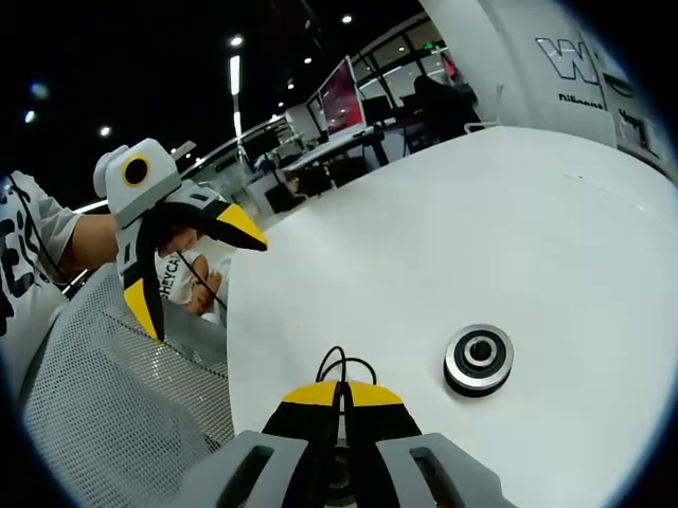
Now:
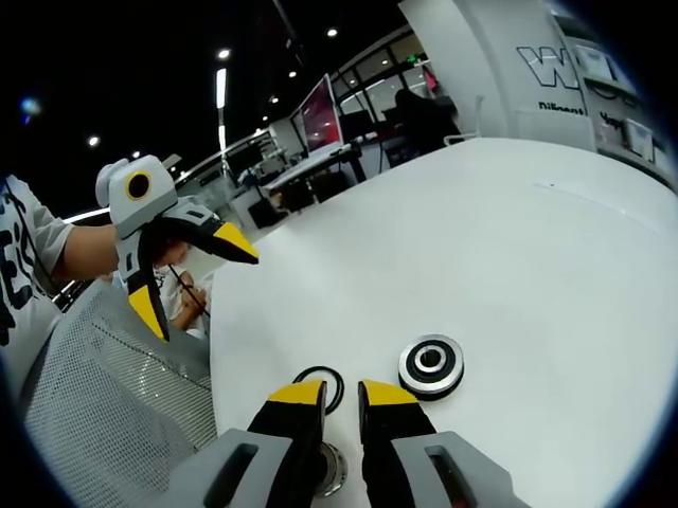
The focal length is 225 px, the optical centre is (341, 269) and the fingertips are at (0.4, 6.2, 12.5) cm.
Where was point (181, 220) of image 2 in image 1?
[184, 204]
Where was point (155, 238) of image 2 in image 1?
[158, 226]
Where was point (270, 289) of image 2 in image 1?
[287, 276]
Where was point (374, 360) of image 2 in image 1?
[411, 351]
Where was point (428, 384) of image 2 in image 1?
[478, 379]
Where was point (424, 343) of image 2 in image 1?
[473, 333]
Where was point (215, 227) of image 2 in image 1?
[219, 209]
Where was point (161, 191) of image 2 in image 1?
[161, 175]
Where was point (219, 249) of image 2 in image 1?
[225, 234]
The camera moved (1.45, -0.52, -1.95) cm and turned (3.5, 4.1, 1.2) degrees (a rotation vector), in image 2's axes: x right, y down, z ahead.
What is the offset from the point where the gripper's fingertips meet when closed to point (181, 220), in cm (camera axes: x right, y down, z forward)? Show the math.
Same point in image 1: (184, 204)
Lens distortion: too large to triangulate
Estimated depth ≈ 16.7 cm
Right of the camera ≈ -14.9 cm
Down from the camera ≈ -4.5 cm
From the fingertips = (right, down, depth) - fingertips = (-14.9, -4.5, 16.7) - (0.4, 6.2, 12.5) = (-15.3, -10.7, 4.2) cm
Would closing now pinch that exact spot? no
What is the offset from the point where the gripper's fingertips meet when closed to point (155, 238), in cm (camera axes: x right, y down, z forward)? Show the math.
Same point in image 1: (158, 226)
Lens distortion: too large to triangulate
Estimated depth ≈ 17.6 cm
Right of the camera ≈ -19.8 cm
Down from the camera ≈ -3.3 cm
From the fingertips = (right, down, depth) - fingertips = (-19.8, -3.3, 17.6) - (0.4, 6.2, 12.5) = (-20.2, -9.5, 5.1) cm
Would closing now pinch that exact spot? no
